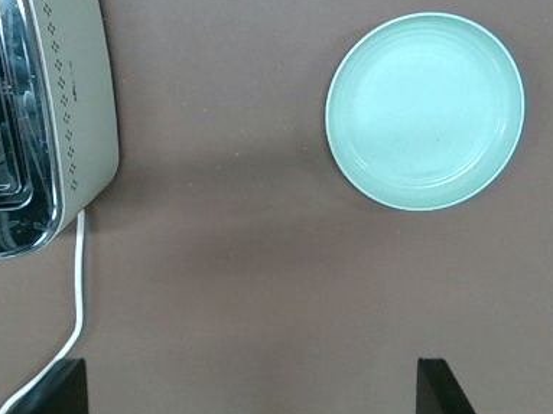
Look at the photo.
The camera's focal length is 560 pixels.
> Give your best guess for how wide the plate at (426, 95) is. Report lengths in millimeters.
Approx. 198 millimeters
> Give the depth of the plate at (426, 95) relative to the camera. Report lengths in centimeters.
Approx. 56.7 centimeters
